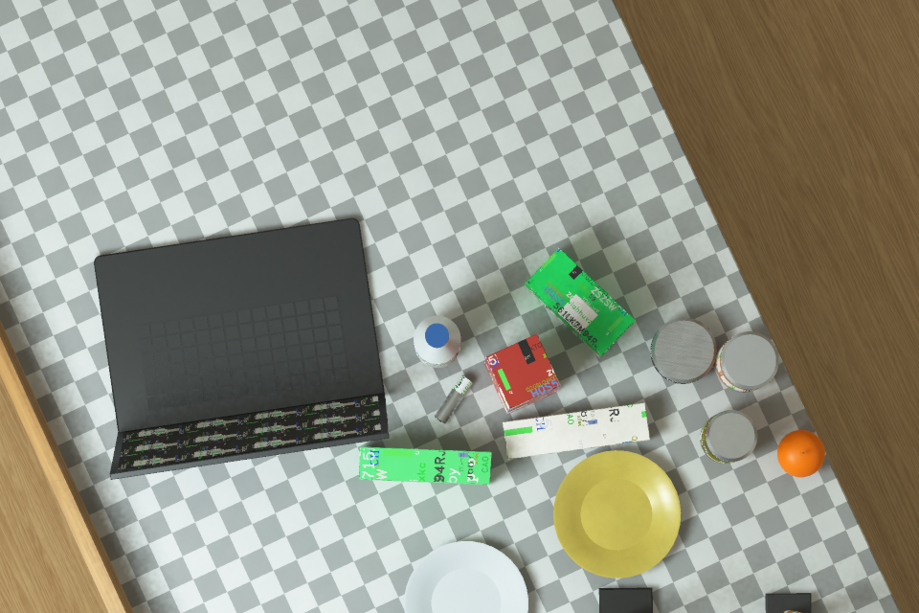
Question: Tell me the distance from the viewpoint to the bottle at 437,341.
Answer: ~4.69 m.

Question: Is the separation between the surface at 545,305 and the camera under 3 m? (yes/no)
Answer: No.

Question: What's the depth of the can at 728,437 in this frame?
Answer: ~4.79 m.

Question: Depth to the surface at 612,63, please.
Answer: ~4.94 m.

